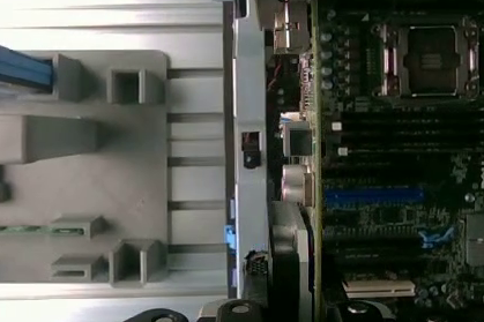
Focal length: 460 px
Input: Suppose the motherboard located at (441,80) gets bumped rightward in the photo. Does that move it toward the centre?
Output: no
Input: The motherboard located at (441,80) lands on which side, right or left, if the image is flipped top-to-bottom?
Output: right
